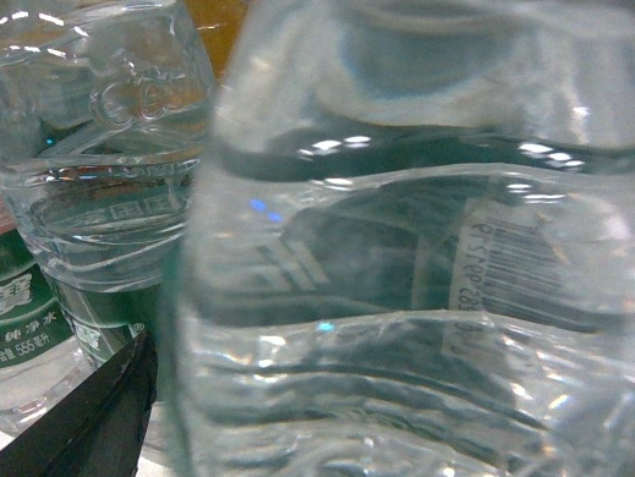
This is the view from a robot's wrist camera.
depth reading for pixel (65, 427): 7.2 cm
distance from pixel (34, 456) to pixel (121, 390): 1.8 cm
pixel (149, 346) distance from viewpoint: 9.7 cm
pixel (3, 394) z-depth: 18.3 cm
